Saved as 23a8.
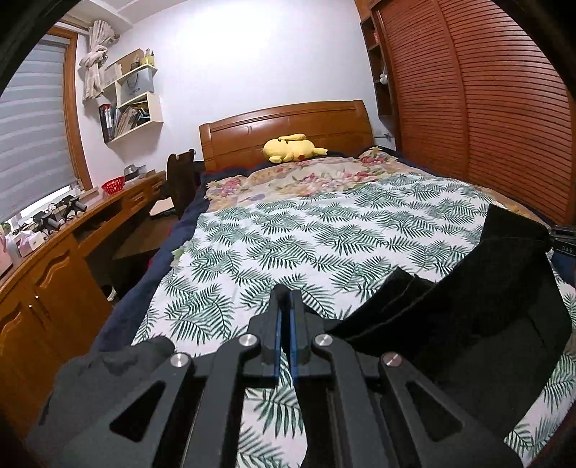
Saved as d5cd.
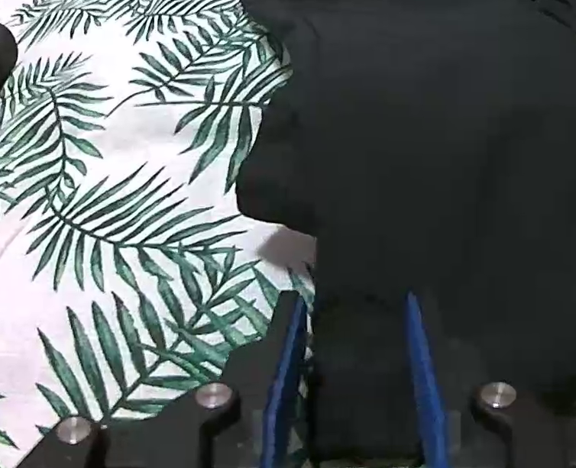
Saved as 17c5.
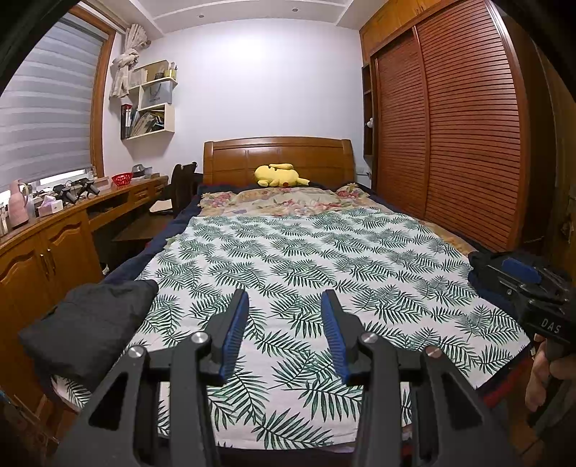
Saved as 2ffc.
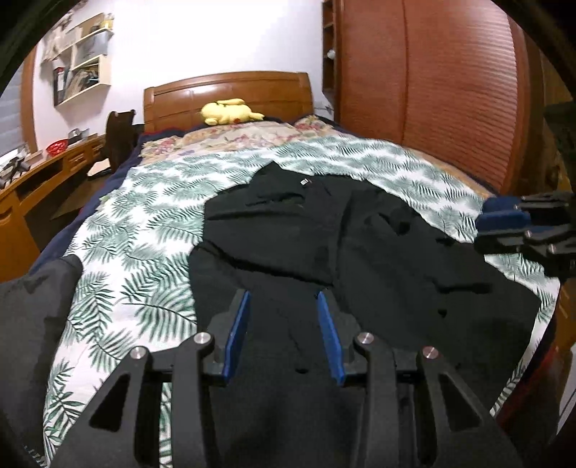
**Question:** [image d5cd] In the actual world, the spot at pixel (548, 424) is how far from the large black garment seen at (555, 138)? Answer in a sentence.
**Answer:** Measured in 3D, the distance from the spot at pixel (548, 424) to the large black garment seen at (555, 138) is 9 cm.

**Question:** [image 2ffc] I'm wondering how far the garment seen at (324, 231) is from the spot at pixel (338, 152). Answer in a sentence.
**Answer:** The estimated distance from the garment seen at (324, 231) to the spot at pixel (338, 152) is 61 cm.

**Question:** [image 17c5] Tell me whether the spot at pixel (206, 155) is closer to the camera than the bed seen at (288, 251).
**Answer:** No.

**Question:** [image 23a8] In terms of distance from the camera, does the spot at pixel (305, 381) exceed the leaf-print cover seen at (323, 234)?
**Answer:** No.

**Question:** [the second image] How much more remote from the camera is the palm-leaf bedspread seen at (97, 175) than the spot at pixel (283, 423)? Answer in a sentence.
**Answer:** The palm-leaf bedspread seen at (97, 175) is more remote from the camera than the spot at pixel (283, 423) by 14 cm.

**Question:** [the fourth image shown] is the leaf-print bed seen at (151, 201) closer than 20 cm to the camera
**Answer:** No.

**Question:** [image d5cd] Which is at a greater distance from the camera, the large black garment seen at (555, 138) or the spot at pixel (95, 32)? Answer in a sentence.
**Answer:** Of the large black garment seen at (555, 138) and the spot at pixel (95, 32), the more remote from the camera is the spot at pixel (95, 32).

